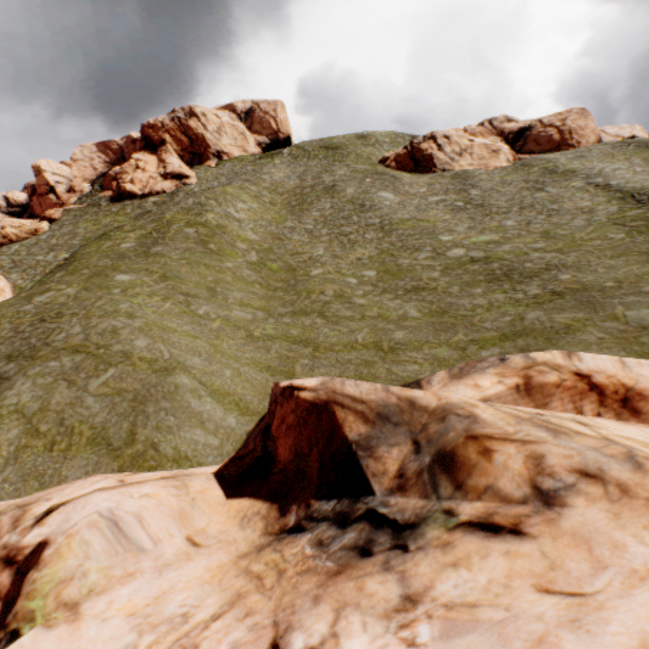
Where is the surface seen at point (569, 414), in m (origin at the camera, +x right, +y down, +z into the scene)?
(5.76, 2.05, 11.41)

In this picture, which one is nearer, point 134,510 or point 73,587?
point 73,587

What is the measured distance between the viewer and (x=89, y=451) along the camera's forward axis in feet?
41.7

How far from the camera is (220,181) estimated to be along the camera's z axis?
6191 cm

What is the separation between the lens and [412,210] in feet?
132

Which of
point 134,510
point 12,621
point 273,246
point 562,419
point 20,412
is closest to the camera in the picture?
point 12,621

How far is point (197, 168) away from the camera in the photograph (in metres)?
70.5

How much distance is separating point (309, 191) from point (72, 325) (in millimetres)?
36622

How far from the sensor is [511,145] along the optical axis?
5674 centimetres

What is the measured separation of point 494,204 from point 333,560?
118 feet

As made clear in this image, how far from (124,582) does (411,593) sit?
476cm

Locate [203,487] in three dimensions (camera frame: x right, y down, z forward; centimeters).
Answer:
(-279, 365, 1075)

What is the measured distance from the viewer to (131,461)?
12375 mm

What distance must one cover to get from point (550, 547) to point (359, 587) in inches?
100

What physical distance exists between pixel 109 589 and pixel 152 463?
4788 mm

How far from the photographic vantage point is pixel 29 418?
13626 mm

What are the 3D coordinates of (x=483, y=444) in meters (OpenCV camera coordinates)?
(2.70, 2.00, 8.25)

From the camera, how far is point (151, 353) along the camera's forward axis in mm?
16626

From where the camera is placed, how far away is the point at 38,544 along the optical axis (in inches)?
324

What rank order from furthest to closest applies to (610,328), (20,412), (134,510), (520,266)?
(520,266), (610,328), (20,412), (134,510)

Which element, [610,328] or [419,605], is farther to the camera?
[610,328]

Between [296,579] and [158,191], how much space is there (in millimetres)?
65310

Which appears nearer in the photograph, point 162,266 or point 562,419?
point 562,419
